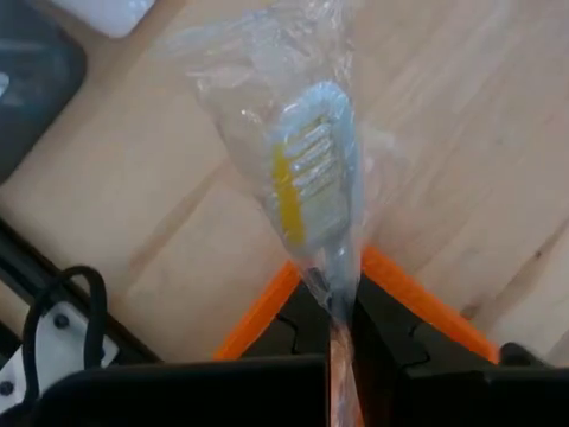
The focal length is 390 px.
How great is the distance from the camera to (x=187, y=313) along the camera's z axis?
262 millimetres

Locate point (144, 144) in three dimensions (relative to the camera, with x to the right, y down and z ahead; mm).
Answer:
(-95, -47, 264)

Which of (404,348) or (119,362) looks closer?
(404,348)

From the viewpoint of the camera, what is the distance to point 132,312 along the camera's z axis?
266 millimetres

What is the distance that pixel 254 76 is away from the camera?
9.76 inches

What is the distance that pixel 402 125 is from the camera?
0.24 m

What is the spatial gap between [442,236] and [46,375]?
25.6 centimetres

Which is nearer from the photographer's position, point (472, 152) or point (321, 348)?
point (321, 348)

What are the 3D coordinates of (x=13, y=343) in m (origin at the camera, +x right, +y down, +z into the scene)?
(-0.173, 0.083, 0.250)

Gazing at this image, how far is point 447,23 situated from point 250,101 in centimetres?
13.5

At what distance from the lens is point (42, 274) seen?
0.833ft

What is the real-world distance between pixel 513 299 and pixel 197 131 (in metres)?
0.23

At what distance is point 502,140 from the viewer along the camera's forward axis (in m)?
0.24

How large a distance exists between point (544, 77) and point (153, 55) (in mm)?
254

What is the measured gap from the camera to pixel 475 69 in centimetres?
23.7

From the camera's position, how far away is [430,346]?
2.46 inches

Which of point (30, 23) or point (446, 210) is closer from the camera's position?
point (30, 23)
